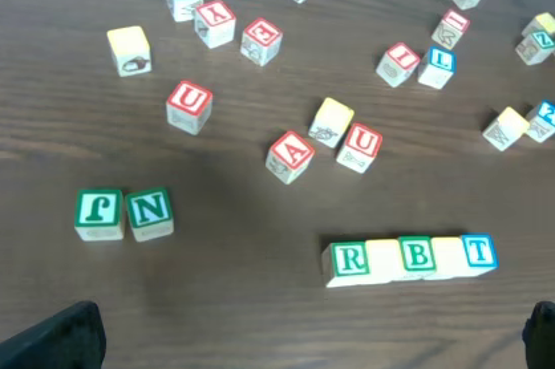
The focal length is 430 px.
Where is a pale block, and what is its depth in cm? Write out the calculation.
Pixel: (332, 118)
Opposite edges: (321, 141), (340, 103)
Size in the image = √((340 - 321)² + (141 - 103)²) = 42 px
Physical size ≈ 4.0 cm
Distance from the camera = focal length × physical size / size in the image = 430 × 4.0 / 42 = 41.0 cm
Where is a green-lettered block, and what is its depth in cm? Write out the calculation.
Pixel: (150, 207)
Opposite edges: (146, 191), (155, 237)
Size in the image = √((155 - 146)² + (237 - 191)²) = 47 px
Physical size ≈ 3.6 cm
Distance from the camera = focal length × physical size / size in the image = 430 × 3.6 / 47 = 32.9 cm
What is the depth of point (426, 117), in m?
0.474
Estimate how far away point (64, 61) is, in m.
0.396
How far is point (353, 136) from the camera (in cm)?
40.0
